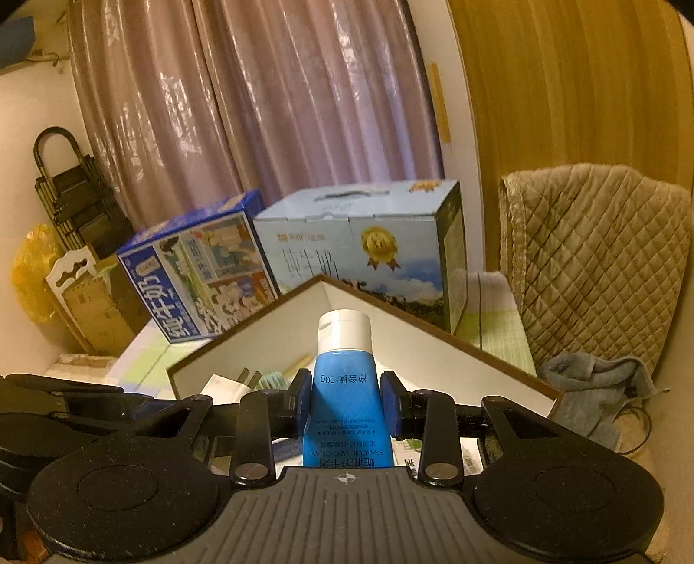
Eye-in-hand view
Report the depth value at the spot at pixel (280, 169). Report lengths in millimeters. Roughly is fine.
1309 millimetres
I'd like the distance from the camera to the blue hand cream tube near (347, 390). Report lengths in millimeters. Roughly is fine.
123 millimetres
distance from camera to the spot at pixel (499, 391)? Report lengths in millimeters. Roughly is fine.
261 millimetres
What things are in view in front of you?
I can see a blue tube with a white cap, an open box with items in it, two printed boxes, a table, a covered chair, a grey cloth, a curtain, a folded step stool and a yellow bag.
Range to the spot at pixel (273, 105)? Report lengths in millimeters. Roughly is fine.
1166 millimetres
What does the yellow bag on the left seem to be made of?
It seems to be made of thin plastic.
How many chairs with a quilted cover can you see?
I can see one chair with a quilted cover.
